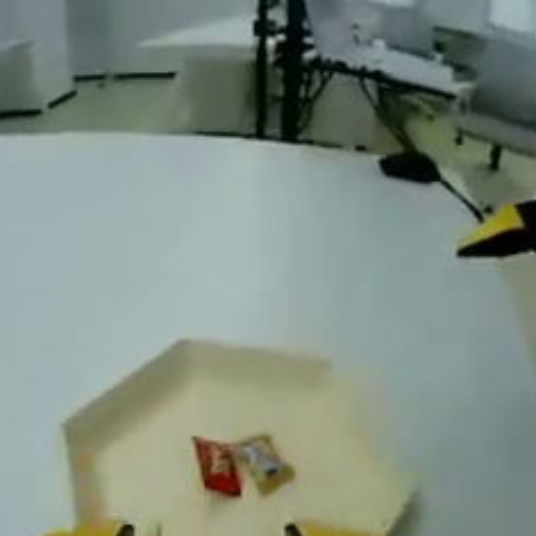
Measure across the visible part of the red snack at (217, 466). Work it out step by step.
True size ≈ 3.5 cm
Edges: (212, 440), (223, 494)
Size in the image = √((223 − 212)² + (494 − 440)²) = 55 px
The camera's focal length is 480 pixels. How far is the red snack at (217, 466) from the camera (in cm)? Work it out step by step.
Distance from the camera = focal length × true size / size in the image = 480 × 3.5 / 55 = 30.5 cm
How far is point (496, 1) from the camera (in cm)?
307.4
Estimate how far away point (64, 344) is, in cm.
41.0
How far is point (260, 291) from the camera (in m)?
0.46
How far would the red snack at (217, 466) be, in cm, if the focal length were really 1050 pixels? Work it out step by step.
Distance from the camera = focal length × true size / size in the image = 1050 × 3.5 / 55 = 66.8 cm
